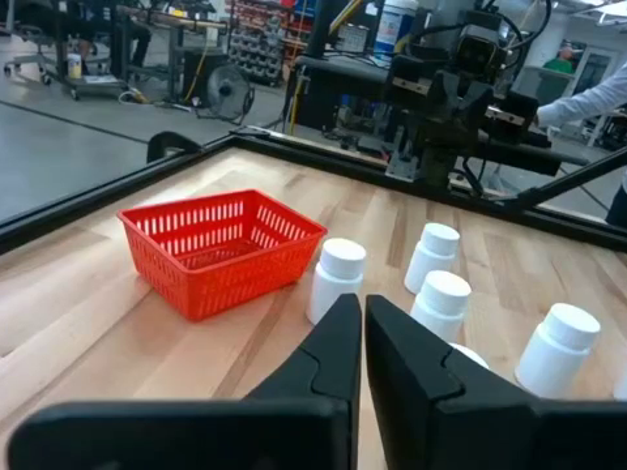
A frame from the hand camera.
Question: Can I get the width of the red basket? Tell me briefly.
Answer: About 0.175 m across.

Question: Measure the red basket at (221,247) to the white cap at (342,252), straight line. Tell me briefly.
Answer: roughly 0.196 m

